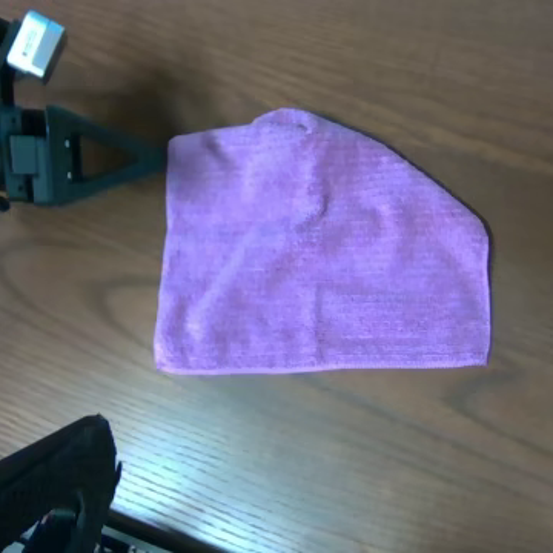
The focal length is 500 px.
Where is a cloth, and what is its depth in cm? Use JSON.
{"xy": [327, 252], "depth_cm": 44.0}
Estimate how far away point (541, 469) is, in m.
0.389
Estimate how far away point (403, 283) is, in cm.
43.0
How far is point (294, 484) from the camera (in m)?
0.398
